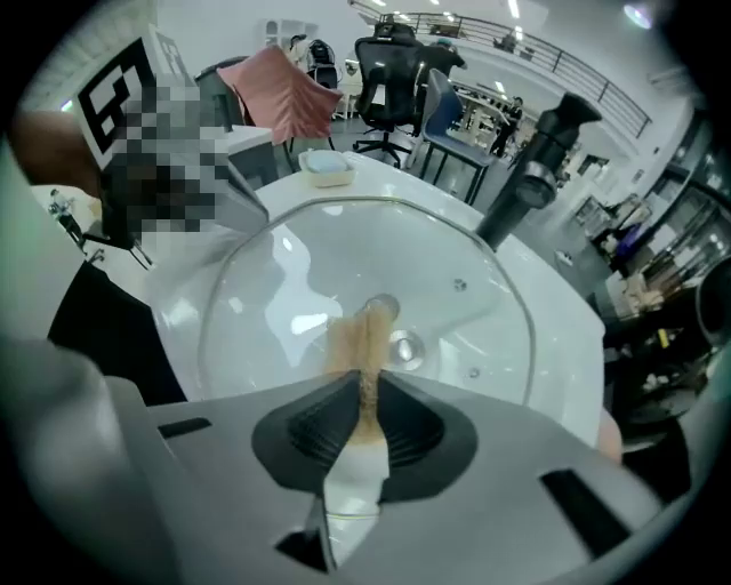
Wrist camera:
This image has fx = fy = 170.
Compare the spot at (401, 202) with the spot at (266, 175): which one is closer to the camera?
The spot at (401, 202).

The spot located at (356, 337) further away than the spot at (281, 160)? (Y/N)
N.

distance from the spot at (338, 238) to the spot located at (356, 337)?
13.5 cm.

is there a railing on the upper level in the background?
Yes, a railing runs along the upper level at the top right.

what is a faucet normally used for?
Supplying water for washing

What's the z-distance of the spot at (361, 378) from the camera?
10.5 cm.

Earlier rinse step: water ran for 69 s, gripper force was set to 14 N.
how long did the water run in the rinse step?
69 s

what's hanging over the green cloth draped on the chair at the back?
The cloth draped on the chair is pink, not green, and nothing is clearly hanging over it.

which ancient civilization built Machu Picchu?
The Inca

